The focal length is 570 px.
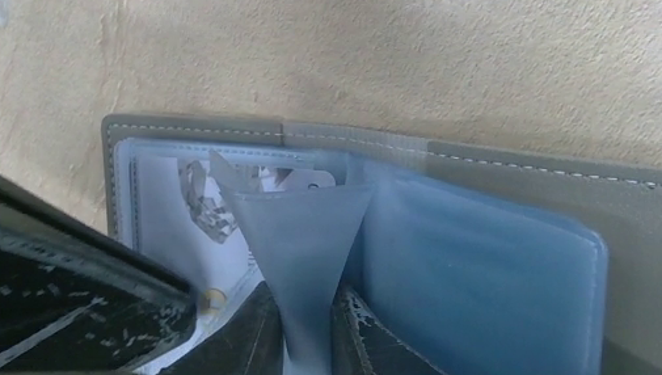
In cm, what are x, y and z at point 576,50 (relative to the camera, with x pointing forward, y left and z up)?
(12.0, -5.1, 2.9)

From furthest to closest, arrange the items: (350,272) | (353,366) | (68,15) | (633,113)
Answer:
(68,15) > (350,272) > (633,113) > (353,366)

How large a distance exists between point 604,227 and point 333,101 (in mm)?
69

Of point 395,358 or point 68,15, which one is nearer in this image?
point 395,358

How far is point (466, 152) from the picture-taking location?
0.436ft

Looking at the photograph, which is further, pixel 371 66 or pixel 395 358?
pixel 371 66

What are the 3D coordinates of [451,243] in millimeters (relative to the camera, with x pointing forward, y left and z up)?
(126, -26, -12)

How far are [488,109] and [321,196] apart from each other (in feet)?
0.144

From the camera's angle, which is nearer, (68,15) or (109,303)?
(109,303)

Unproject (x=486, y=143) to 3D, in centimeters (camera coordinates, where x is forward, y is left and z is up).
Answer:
(13.1, -3.5, 1.0)

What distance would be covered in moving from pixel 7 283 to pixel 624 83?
0.127 metres

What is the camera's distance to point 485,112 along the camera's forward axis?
0.130 m

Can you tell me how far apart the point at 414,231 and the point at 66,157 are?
120 mm

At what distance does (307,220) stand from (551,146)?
0.194ft

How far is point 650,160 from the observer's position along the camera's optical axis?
11.9cm

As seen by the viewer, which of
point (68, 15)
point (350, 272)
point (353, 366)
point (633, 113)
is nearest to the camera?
point (353, 366)

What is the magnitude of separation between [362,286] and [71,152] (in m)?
0.107

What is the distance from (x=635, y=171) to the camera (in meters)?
0.120

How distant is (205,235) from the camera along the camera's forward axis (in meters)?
0.157

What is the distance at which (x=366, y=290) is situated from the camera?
142 mm

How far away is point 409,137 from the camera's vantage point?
138mm

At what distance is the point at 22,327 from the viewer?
0.360 feet

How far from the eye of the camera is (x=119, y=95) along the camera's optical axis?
170 millimetres
